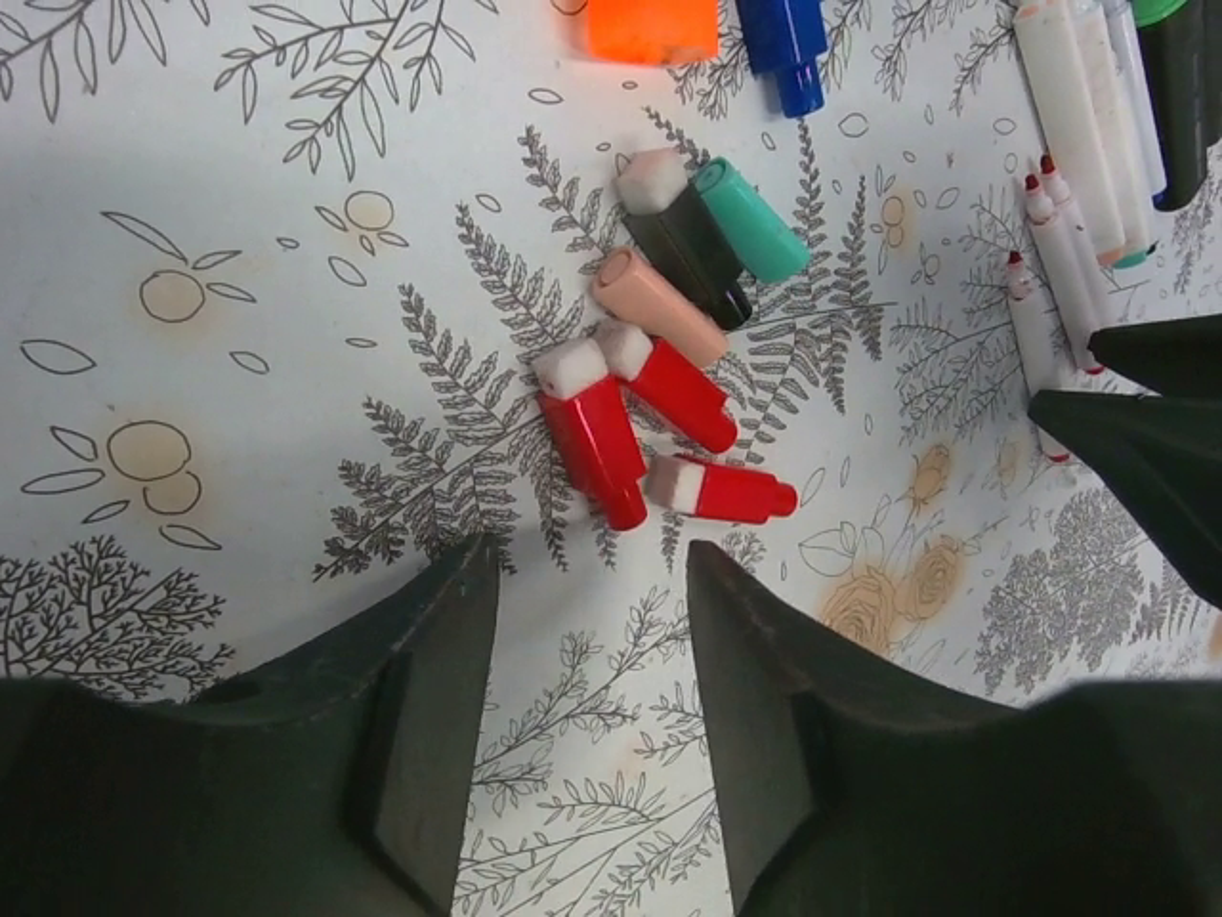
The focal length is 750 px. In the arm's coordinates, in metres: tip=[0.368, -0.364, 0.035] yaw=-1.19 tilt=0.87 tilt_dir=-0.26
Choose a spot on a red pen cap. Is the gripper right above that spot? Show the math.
Red pen cap: at (652, 367)
Spot straight below the gripper: (552, 538)
Gap right in the image ≈ 0.014 m
Gap up in the image ≈ 0.036 m
Image right, in the arm's axes = (cos(yaw), sin(yaw)) = (cos(-1.19), sin(-1.19)) = (0.372, -0.928)
Image up, in the arm's axes = (-sin(yaw), cos(yaw)) = (0.928, 0.372)
Move = gap right × image right + gap up × image up = 0.014 × (0.372, -0.928) + 0.036 × (0.928, 0.372) = (0.039, 0.000) m
Target = tip + move = (0.368, -0.364) + (0.039, 0.000) = (0.407, -0.364) m
Distance to move = √(0.039² + 0.000²) = 0.039 m
Lined up (within 0.02 m)? 0.039 ≥ 0.02, so no
